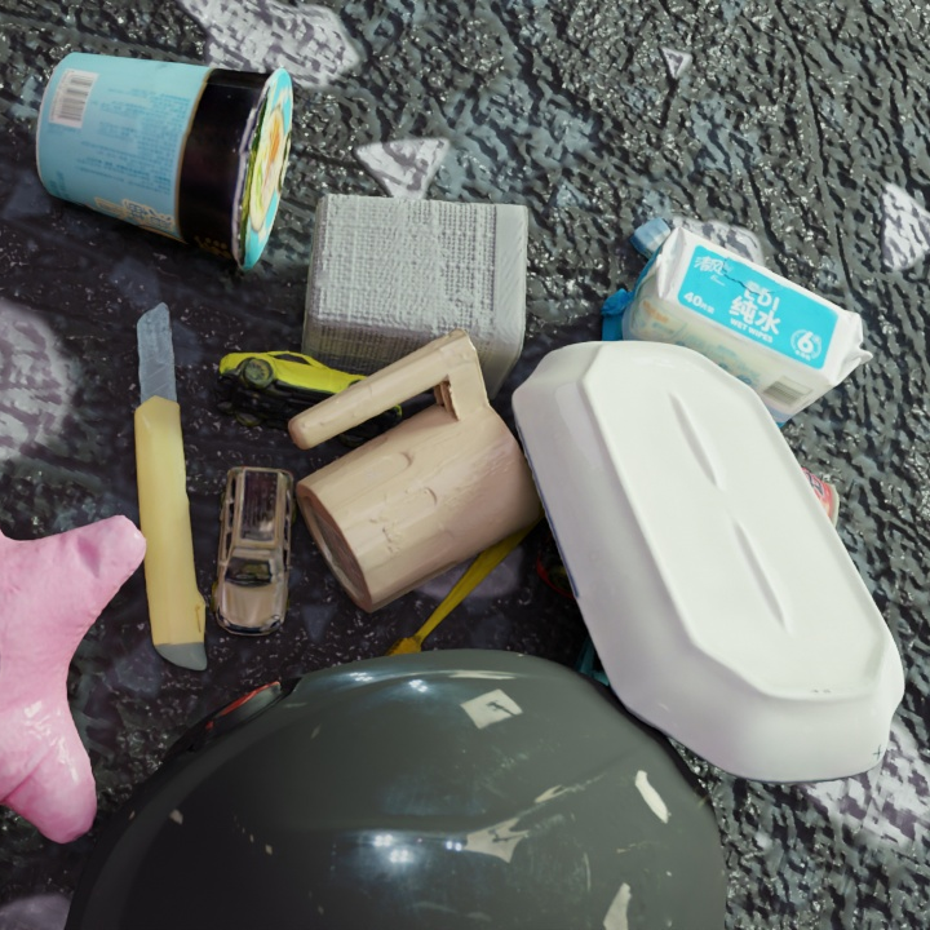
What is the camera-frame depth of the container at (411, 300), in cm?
66.3
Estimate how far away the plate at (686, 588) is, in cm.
58.0
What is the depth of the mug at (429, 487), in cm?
62.0
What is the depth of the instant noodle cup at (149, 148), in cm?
65.9
